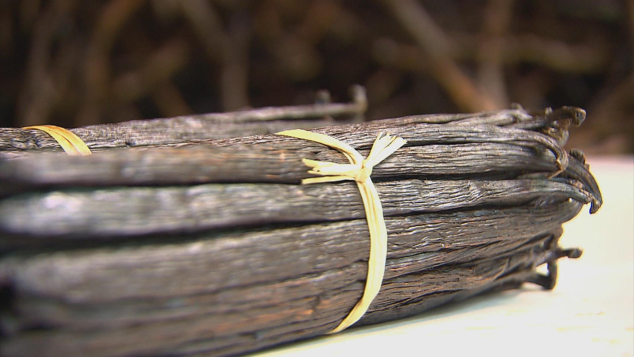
lens-to-yellow raffia ribbon @ (367, 197) distance: 17.0cm.
